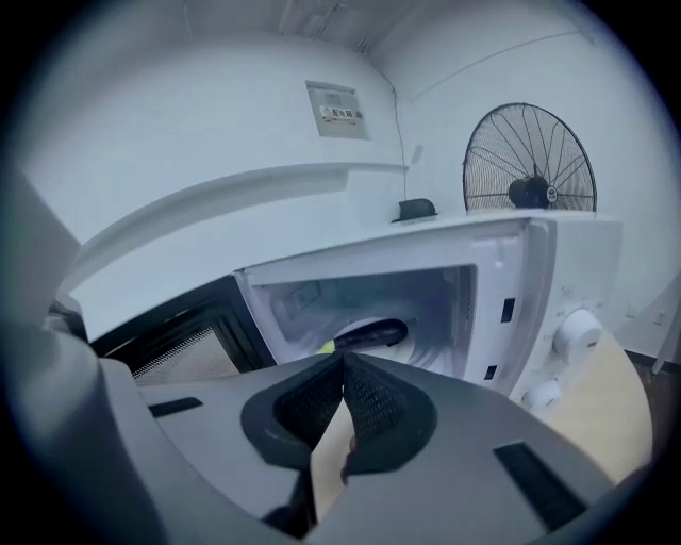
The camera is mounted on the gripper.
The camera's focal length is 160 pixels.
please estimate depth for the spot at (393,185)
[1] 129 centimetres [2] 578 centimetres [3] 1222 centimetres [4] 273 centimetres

1

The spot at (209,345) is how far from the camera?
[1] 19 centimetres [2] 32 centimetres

1

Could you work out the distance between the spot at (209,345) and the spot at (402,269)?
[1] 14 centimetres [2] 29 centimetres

2

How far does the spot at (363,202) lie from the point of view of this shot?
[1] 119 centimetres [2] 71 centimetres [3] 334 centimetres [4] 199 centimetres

1

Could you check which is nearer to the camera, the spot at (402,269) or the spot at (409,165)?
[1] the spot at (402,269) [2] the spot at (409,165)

1

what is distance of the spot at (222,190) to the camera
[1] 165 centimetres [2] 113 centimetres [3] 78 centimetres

3

